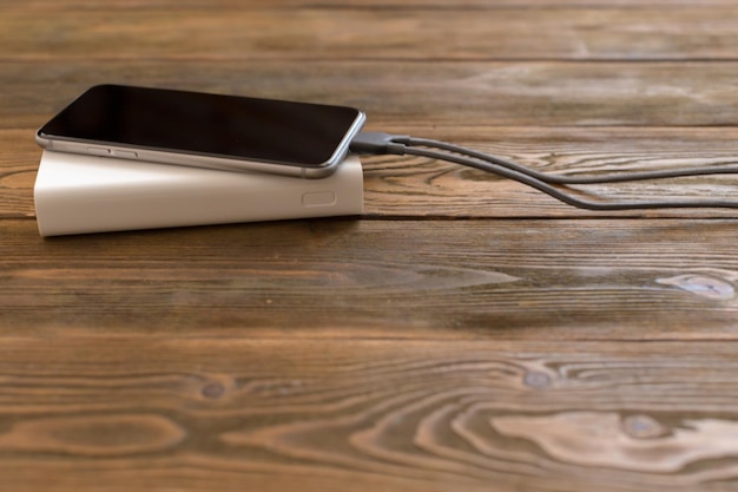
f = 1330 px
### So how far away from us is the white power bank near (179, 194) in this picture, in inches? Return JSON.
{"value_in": 22.4}

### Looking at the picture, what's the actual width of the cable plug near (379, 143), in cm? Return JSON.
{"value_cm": 1.0}

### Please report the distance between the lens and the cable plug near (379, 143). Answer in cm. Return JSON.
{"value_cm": 59.5}

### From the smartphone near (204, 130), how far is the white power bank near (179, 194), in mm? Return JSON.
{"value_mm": 39}

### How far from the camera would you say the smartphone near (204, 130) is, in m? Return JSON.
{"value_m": 0.593}

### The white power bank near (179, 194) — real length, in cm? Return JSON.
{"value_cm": 14.0}

